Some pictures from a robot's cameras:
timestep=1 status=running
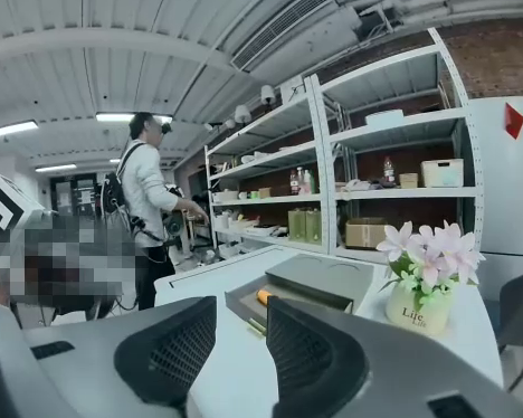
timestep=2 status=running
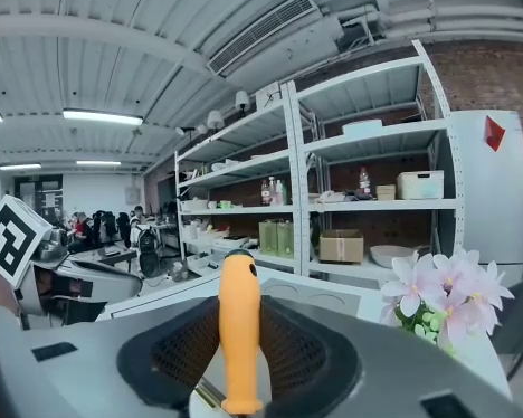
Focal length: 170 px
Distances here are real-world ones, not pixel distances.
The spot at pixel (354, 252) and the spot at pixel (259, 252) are 0.78 metres apart.
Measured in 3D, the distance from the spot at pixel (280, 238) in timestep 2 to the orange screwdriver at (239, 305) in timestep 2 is 1.29 metres.
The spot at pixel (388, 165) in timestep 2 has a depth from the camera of 1.35 metres.
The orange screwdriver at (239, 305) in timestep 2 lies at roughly 0.09 metres from the camera.
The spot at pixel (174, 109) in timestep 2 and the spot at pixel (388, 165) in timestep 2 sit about 3.29 metres from each other.
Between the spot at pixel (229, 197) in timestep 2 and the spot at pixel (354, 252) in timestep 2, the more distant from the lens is the spot at pixel (229, 197) in timestep 2.
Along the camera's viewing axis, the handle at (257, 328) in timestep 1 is 0.26 metres out.
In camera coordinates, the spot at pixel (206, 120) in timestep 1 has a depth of 3.41 metres.
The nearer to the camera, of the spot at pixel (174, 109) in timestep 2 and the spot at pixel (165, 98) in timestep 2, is the spot at pixel (165, 98) in timestep 2.
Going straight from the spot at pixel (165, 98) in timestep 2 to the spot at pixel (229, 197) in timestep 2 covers 1.97 metres.
